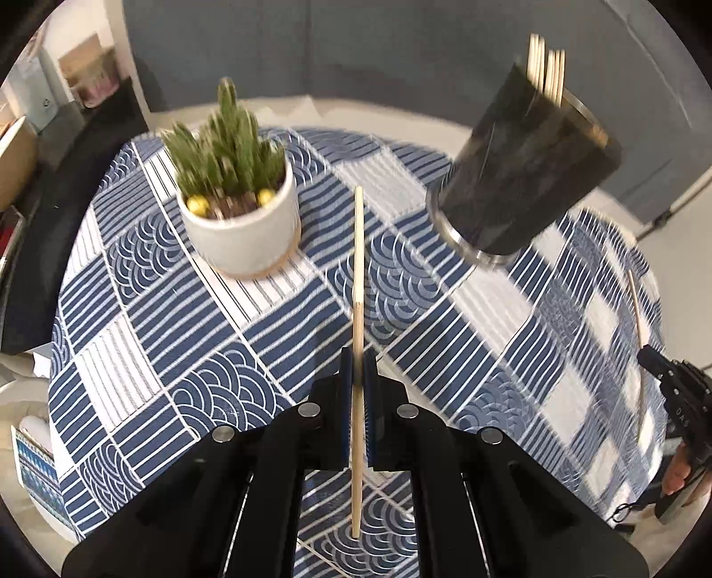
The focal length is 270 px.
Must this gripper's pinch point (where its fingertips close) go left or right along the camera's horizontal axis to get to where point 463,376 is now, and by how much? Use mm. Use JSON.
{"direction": "right", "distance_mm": 86}

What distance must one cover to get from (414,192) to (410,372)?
17.0 centimetres

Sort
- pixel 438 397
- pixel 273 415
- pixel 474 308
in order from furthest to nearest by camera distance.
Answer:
pixel 474 308 → pixel 438 397 → pixel 273 415

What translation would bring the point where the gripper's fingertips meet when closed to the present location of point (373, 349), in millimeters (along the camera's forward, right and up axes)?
(63, 14, -8)

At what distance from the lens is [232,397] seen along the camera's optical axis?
16.2 cm

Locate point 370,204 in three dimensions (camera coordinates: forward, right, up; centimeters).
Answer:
(23.2, 1.4, 7.5)

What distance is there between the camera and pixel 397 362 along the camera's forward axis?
0.633ft

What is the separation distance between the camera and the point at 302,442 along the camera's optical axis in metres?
0.064

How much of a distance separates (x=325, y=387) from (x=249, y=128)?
0.410 ft

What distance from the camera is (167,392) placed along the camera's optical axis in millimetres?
151

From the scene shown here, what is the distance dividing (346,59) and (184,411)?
37.1 cm

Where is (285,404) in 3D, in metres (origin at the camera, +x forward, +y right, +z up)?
(0.167, -0.046, -0.077)

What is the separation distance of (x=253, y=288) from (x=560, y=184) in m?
0.231

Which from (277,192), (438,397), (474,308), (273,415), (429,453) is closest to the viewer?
(429,453)

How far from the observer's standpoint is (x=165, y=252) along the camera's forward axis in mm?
186

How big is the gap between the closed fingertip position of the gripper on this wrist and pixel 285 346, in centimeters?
7.0

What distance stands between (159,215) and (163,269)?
0.058 metres

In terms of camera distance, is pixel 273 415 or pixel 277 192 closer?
pixel 277 192

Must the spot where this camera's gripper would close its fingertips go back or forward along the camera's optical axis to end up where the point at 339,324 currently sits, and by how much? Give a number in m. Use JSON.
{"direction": "forward", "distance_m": 0.064}

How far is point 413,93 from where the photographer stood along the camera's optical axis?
0.896 feet

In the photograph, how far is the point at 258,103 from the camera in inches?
10.94

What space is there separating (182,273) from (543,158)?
271mm

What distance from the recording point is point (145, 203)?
19.7cm

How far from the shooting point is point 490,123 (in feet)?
0.503

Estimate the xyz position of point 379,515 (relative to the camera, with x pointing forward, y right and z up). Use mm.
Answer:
(148, 18, -164)

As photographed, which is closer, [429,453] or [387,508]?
[429,453]

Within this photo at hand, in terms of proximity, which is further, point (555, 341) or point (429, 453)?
point (555, 341)
